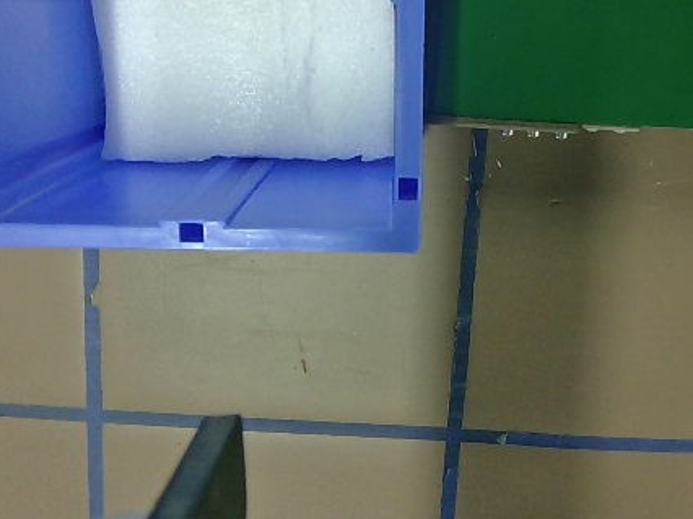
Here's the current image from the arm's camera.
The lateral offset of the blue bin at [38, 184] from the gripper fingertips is 19.6 cm to the left.
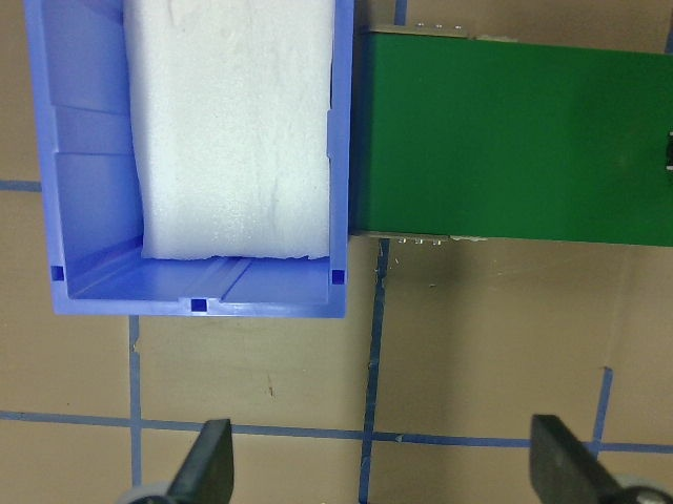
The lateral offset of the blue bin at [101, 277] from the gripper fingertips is 19.6 cm to the left.
